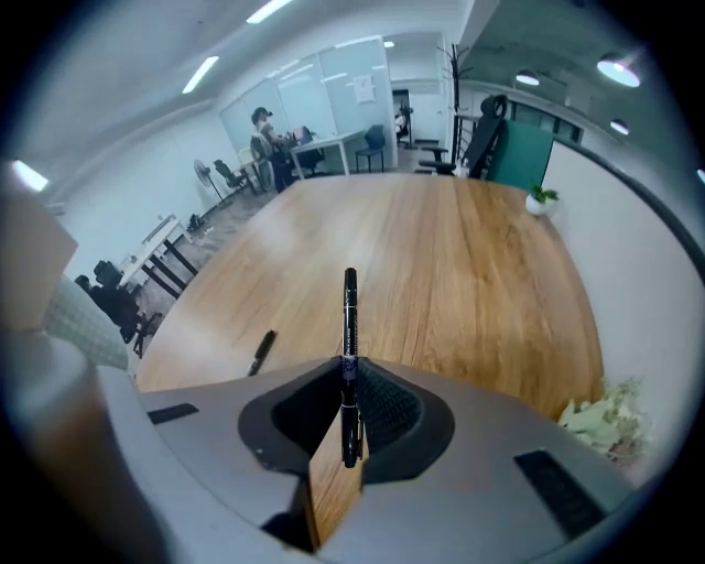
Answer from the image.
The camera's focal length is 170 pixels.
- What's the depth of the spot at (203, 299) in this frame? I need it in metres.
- about 0.355 metres
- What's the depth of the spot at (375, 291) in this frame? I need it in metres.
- about 0.279 metres
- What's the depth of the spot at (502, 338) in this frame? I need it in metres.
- about 0.185 metres
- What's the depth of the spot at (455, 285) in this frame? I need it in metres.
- about 0.254 metres
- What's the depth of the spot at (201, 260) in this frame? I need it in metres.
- about 2.198 metres
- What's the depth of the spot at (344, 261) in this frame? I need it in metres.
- about 0.336 metres
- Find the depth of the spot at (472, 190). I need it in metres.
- about 0.437 metres
